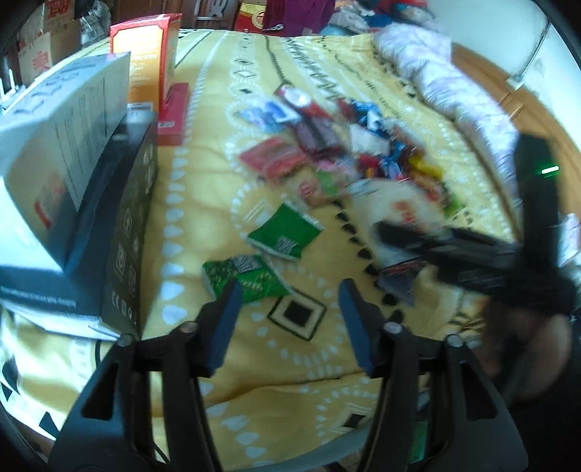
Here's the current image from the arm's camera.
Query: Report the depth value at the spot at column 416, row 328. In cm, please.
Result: Approximately 17.3 cm.
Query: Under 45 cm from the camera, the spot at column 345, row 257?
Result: Yep.
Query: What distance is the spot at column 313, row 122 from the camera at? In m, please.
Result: Looks like 0.286 m.
